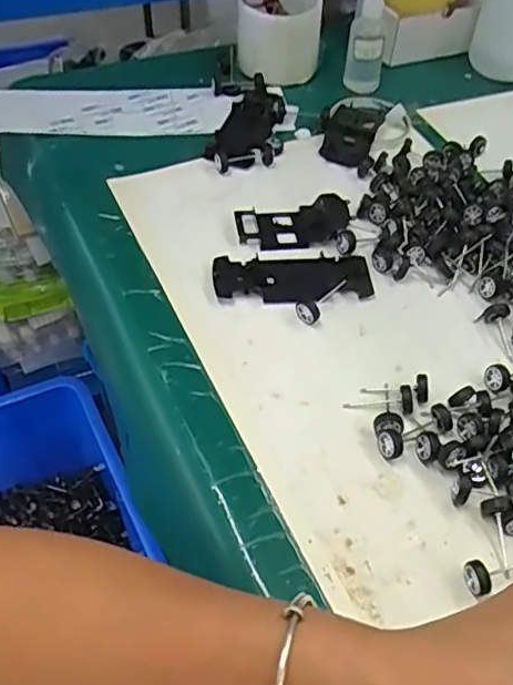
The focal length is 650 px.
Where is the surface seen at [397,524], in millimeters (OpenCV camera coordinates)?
(87, 113, 392)

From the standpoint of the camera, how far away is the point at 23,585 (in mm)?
282

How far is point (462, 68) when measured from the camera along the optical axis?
77.5 cm

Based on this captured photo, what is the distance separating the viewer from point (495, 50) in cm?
74.3

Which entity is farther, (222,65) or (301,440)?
(222,65)

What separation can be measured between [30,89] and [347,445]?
0.495 m

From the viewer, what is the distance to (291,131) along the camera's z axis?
26.24 inches

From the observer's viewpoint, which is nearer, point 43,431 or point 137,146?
point 137,146

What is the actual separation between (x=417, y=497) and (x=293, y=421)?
97 mm

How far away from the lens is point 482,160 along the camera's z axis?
640 mm

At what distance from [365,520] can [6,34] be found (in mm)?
1301

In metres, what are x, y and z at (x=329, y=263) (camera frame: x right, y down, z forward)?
(0.060, -0.064, 0.530)

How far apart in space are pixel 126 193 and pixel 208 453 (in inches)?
11.08

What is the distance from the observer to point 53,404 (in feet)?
3.308

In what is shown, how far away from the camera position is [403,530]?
389 millimetres

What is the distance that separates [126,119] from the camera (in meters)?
0.663

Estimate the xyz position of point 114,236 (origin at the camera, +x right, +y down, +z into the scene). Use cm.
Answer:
(-11.6, -8.6, 54.9)

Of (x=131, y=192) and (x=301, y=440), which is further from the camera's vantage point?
(x=131, y=192)

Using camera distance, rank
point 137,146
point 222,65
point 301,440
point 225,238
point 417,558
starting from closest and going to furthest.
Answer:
1. point 417,558
2. point 301,440
3. point 225,238
4. point 137,146
5. point 222,65

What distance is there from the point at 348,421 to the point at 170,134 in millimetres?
362

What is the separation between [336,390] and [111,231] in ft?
0.777

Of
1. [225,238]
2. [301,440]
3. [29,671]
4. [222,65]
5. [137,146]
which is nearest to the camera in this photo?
[29,671]

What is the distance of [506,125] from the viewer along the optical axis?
0.680 m
